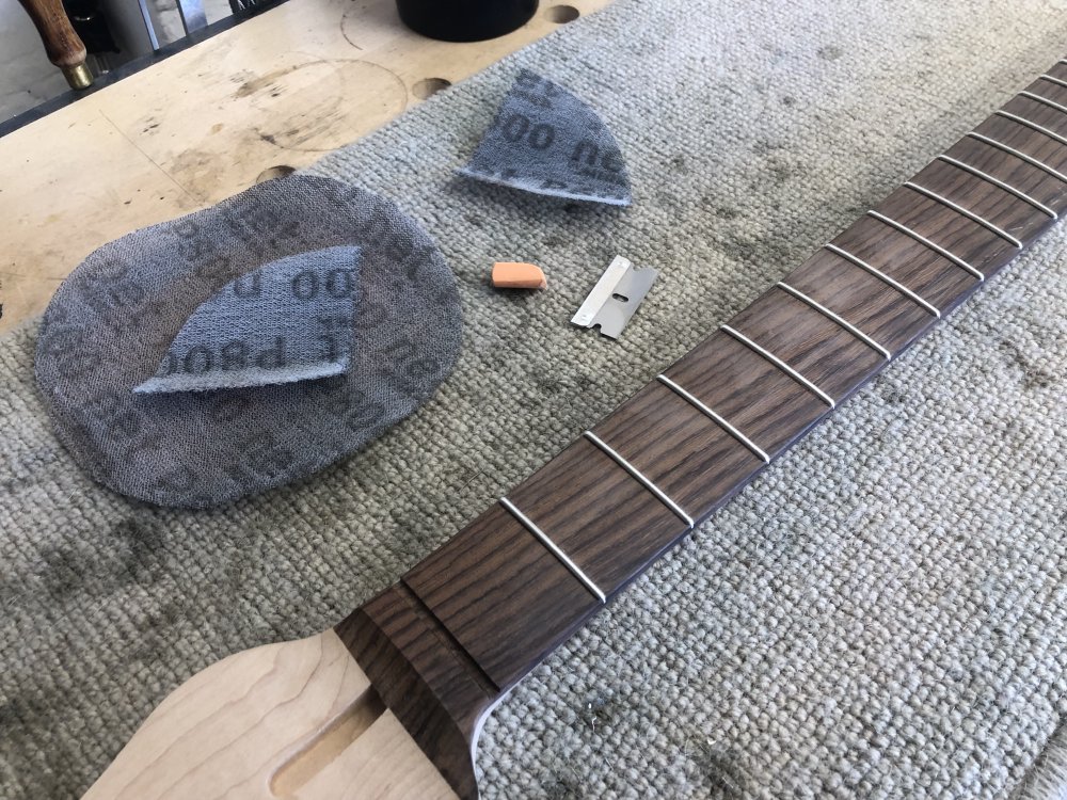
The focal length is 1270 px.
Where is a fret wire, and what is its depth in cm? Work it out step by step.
Position in the image: (927, 243)
Edges: (870, 210), (985, 277)
Span in the image = √((985 − 870)² + (277 − 210)²) = 133 px
True span ≈ 4.8 cm
Distance = focal length × true span / span in the image = 1270 × 4.8 / 133 = 45.8 cm
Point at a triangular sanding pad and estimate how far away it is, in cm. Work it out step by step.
Position in the image: (551, 146)
Edges: (493, 123), (627, 178)
Span in the image = √((627 − 493)² + (178 − 123)²) = 145 px
True span ≈ 6.0 cm
Distance = focal length × true span / span in the image = 1270 × 6.0 / 145 = 52.6 cm
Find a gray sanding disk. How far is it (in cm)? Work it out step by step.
Position in the image: (251, 418)
Edges: (49, 409), (449, 277)
Span in the image = √((449 − 49)² + (409 − 277)²) = 421 px
True span ≈ 15.4 cm
Distance = focal length × true span / span in the image = 1270 × 15.4 / 421 = 46.5 cm
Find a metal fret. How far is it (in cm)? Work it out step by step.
Position in the image: (714, 417)
Edges: (656, 376), (769, 460)
Span in the image = √((769 − 656)² + (460 − 376)²) = 141 px
True span ≈ 4.6 cm
Distance = focal length × true span / span in the image = 1270 × 4.6 / 141 = 41.4 cm
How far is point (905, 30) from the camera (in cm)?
59.3
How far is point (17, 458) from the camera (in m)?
0.446
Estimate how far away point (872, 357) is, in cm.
42.6
